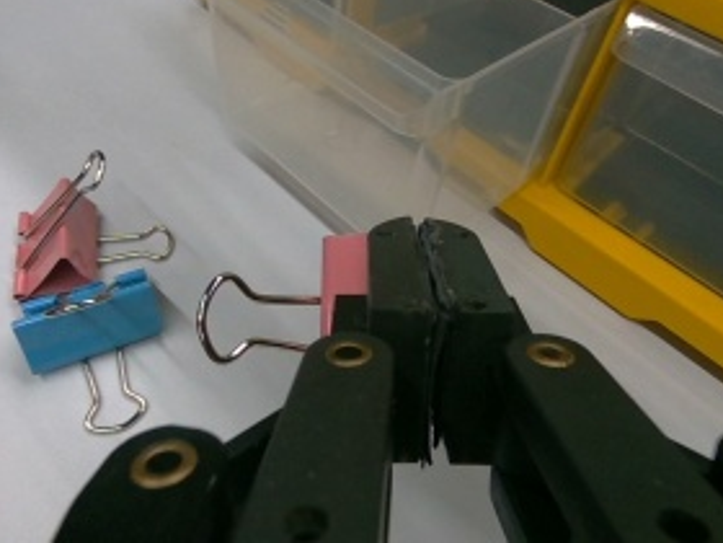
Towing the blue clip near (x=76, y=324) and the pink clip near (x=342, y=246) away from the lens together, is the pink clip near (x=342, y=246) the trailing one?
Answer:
yes
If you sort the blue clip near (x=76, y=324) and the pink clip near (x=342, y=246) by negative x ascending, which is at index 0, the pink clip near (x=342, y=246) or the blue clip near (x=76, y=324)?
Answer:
the pink clip
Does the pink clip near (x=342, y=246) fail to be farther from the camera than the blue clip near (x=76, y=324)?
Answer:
yes
